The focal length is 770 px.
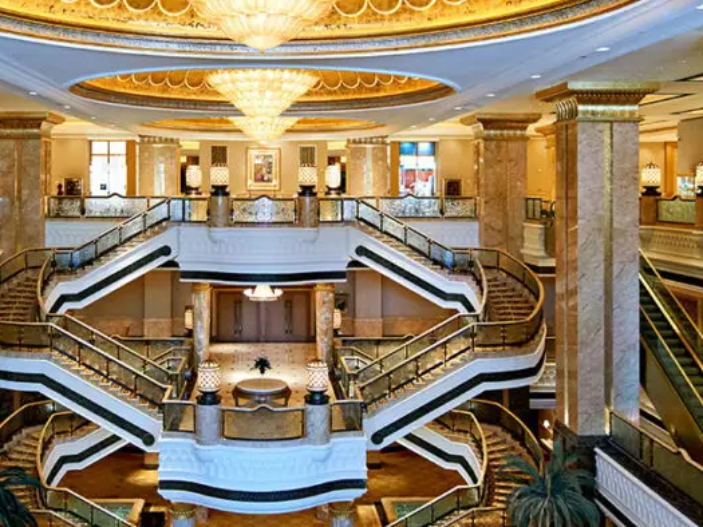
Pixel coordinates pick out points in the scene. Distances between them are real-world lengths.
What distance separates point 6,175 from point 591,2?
1404cm

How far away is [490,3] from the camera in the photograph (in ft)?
30.7

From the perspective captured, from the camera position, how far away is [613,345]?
40.5 ft

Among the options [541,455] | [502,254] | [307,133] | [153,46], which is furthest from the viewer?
[307,133]

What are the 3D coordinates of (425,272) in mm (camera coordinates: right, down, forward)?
(1514, 149, 16788)

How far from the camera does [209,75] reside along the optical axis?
11.3 m

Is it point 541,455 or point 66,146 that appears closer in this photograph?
point 541,455

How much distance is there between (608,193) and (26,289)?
12065 mm

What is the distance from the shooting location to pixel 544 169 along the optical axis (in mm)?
31874

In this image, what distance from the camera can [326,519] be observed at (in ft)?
60.7

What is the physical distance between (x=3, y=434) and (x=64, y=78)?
8420 mm

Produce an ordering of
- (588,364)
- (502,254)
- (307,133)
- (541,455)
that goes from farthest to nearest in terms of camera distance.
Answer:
(307,133) → (502,254) → (541,455) → (588,364)

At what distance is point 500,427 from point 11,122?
43.8ft

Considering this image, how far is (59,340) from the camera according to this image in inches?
540

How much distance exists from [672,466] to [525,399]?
951cm

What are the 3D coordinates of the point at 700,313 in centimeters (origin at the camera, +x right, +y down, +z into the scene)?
(709, 96, 1707)

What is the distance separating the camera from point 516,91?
13.4 m

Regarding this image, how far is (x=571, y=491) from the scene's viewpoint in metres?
11.8

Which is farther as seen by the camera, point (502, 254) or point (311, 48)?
point (502, 254)

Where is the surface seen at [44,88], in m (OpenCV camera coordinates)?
(-5.18, -2.95, 12.23)

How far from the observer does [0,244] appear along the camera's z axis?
17.5 metres

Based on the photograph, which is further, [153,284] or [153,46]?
[153,284]

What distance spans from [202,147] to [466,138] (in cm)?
967
